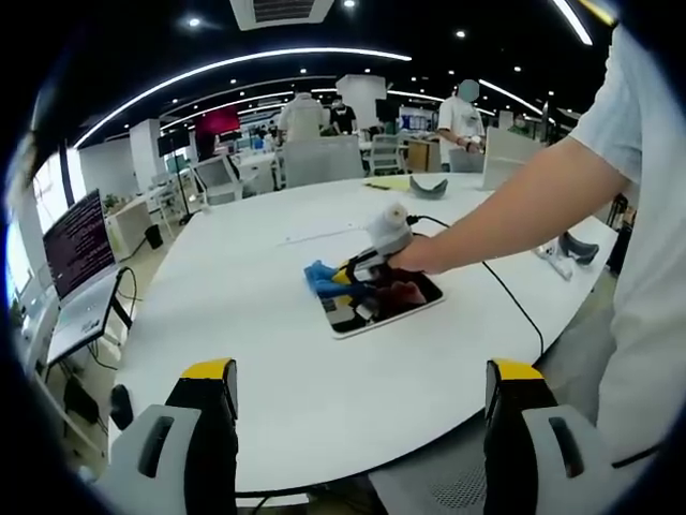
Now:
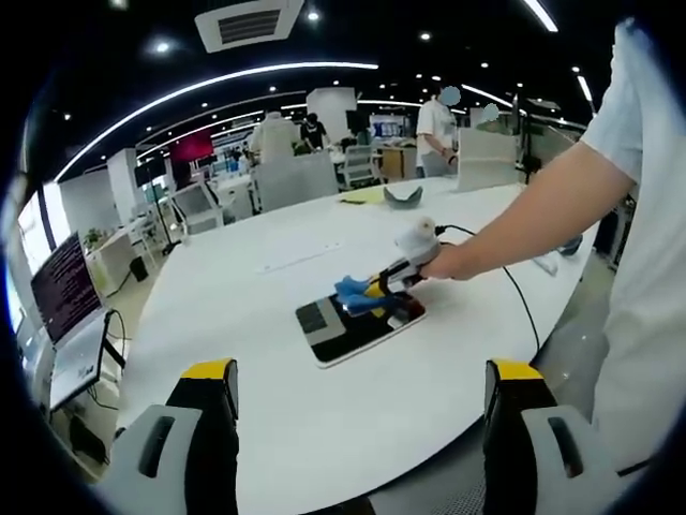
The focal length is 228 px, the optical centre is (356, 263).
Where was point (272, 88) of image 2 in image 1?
[303, 70]
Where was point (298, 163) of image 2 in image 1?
[324, 145]
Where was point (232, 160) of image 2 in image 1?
[257, 138]
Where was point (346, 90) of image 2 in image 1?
[377, 79]
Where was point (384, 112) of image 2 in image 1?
[413, 104]
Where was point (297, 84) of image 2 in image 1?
[328, 68]
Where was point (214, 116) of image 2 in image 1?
[242, 93]
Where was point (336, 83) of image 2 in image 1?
[367, 71]
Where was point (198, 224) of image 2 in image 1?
[218, 196]
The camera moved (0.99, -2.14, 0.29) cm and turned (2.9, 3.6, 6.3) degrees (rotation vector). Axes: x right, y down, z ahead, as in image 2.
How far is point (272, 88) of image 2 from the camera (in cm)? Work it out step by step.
In image 1: (303, 70)
Lens distortion: too large to triangulate
Depth ≈ 398.7 cm
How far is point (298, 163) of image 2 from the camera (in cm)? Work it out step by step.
In image 1: (324, 145)
Lens distortion: too large to triangulate
Depth ≈ 118.2 cm
